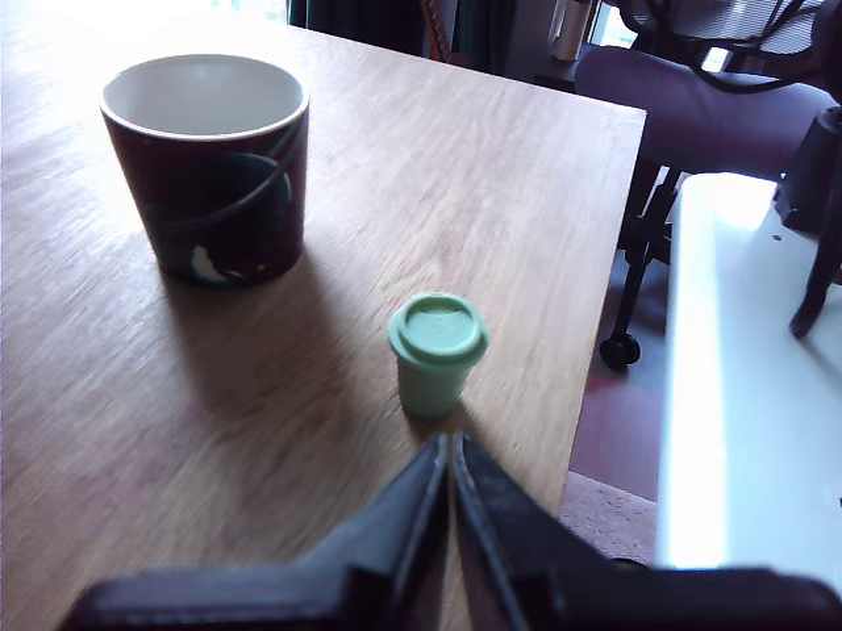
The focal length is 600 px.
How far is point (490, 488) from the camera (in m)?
0.10
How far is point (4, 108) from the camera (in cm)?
37.6
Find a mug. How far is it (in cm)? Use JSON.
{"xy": [208, 164], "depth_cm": 22.7}
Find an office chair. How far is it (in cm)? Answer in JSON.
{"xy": [717, 92], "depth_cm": 121.4}
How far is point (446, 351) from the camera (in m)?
0.21
